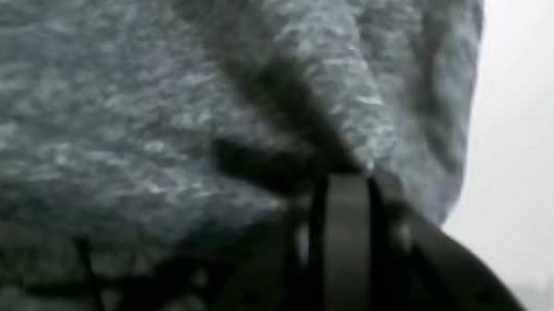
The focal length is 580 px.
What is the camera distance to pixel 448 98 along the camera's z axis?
0.166 m

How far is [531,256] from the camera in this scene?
0.704 ft

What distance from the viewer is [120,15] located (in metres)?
0.159

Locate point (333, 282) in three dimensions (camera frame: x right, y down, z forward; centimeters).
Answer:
(0.9, 2.1, 9.3)

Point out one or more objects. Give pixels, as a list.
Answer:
- shirt (3, 59)

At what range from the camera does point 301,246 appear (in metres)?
0.097

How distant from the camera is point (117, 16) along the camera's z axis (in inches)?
6.28

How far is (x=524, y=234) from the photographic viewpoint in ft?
0.706

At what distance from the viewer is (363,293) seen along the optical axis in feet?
0.303

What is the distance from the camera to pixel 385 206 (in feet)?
0.328
